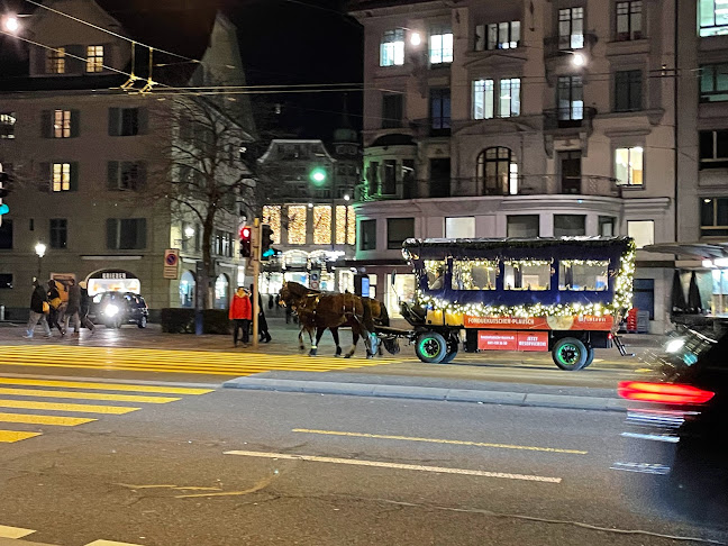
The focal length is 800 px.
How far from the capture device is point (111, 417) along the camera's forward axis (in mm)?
11078

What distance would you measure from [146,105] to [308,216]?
108 ft

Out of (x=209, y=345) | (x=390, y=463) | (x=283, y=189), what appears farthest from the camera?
(x=283, y=189)

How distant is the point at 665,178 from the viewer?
40.6 meters

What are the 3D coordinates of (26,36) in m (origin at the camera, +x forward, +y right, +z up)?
(49.28, -20.76, 14.55)

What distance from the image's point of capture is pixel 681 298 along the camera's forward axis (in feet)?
118

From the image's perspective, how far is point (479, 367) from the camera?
19.4m

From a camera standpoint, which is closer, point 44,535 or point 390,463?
point 44,535

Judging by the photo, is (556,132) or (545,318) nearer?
(545,318)

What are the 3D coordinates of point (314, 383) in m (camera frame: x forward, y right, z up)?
(14.23, -0.89, -1.97)

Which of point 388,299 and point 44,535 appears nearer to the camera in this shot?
point 44,535

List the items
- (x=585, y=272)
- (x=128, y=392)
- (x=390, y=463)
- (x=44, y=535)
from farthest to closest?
(x=585, y=272) > (x=128, y=392) > (x=390, y=463) > (x=44, y=535)

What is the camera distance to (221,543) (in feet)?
18.9

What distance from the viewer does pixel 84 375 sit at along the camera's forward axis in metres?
15.9

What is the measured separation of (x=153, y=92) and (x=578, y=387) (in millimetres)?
27314

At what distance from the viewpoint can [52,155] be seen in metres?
48.2

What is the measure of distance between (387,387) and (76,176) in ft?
128

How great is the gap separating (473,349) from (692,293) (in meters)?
19.4

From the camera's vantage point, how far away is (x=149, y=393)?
13.7 meters

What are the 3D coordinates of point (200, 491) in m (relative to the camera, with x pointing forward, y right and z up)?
(7.16, -1.46, -1.95)

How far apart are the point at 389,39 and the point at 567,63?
411 inches

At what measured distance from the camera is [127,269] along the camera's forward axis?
48125mm

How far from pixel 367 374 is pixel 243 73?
43.9 meters
